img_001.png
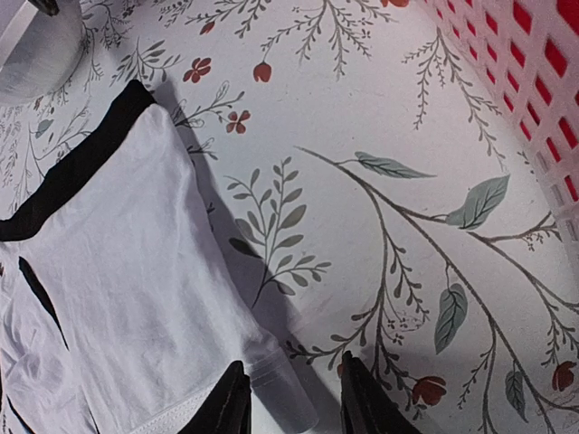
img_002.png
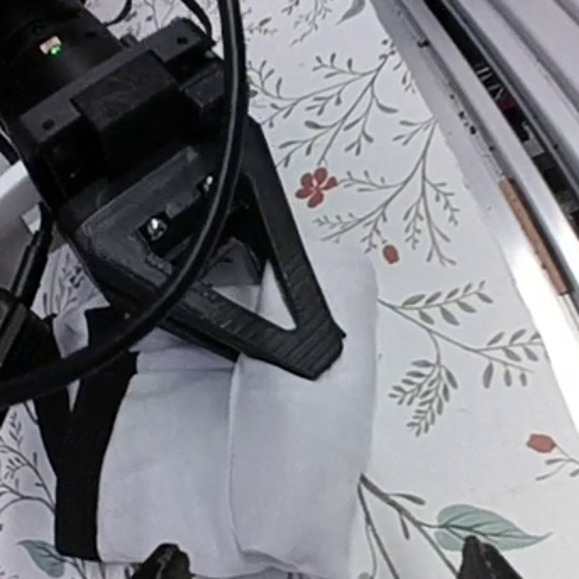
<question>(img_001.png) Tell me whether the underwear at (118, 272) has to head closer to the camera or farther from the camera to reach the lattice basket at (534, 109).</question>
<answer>closer</answer>
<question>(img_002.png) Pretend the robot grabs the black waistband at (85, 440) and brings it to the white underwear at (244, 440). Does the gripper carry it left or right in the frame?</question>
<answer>right</answer>
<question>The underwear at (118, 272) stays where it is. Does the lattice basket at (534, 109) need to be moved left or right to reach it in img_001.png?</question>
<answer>left</answer>
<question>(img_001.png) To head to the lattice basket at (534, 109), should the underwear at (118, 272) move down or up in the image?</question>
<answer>up</answer>
